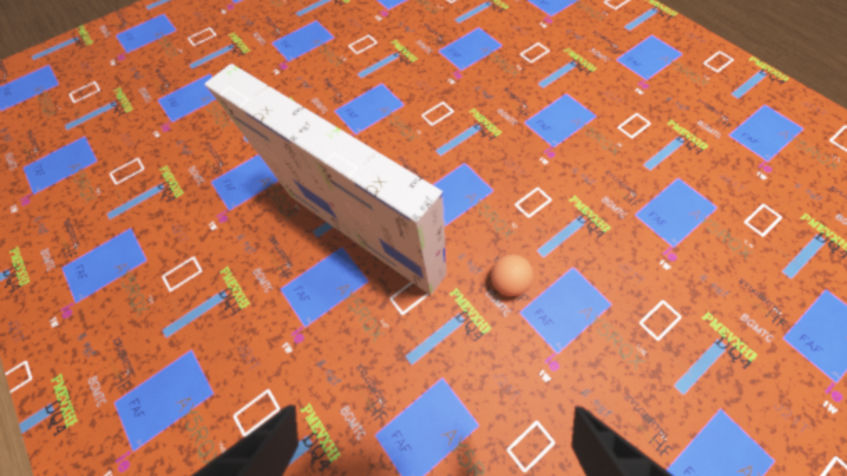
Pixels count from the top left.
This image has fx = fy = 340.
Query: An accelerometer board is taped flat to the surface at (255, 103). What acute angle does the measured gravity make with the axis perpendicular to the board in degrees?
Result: 0
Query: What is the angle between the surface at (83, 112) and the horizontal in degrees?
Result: 0
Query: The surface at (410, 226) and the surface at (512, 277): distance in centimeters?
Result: 11.4
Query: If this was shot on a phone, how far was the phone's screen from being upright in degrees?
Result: 63
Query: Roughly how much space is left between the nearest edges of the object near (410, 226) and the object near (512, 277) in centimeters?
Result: 3.9
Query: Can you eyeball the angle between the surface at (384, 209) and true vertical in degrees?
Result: 1
